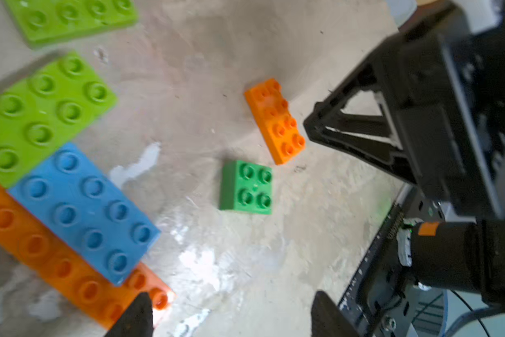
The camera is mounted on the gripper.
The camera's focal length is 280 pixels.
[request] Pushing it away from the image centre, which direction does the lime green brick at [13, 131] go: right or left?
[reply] Left
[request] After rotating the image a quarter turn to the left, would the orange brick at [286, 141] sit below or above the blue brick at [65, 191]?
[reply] Above
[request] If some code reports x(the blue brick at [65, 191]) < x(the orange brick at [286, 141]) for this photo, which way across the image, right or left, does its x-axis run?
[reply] Right
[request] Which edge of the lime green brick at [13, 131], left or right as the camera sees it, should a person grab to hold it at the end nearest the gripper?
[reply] Right
